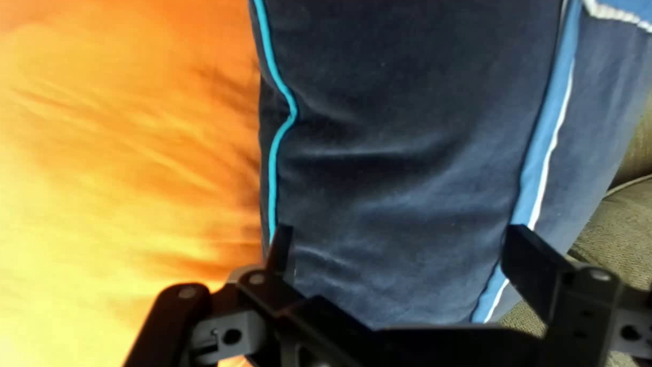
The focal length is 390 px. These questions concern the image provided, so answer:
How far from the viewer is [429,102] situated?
0.152 meters

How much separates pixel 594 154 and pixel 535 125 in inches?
2.67

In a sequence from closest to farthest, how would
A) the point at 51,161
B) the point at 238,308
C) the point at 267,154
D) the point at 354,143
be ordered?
the point at 238,308 < the point at 354,143 < the point at 267,154 < the point at 51,161

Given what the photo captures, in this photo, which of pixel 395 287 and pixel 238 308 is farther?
pixel 395 287

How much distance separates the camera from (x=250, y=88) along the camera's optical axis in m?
0.253

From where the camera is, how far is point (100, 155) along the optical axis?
0.238 metres

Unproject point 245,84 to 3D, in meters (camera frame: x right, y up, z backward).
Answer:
(-0.052, 0.063, -0.252)

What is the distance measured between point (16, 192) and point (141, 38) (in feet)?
0.409

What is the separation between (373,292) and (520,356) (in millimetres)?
111

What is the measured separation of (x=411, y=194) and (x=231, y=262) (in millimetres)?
142

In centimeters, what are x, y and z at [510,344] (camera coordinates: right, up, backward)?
(4.3, -3.7, -8.9)

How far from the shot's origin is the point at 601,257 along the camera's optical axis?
0.513m

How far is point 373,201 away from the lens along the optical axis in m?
0.170

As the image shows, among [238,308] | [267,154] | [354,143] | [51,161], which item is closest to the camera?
[238,308]

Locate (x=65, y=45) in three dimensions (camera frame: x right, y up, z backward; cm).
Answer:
(-16.3, 8.6, -24.7)

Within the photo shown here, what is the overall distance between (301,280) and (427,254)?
0.209 feet

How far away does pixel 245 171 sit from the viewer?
0.249 m

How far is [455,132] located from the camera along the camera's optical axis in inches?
6.19

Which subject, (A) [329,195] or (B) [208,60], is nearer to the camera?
(A) [329,195]

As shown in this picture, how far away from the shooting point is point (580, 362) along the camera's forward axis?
2.87 inches

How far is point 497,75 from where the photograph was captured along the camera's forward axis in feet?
0.498

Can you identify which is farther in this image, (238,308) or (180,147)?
(180,147)

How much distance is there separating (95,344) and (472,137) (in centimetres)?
27.1
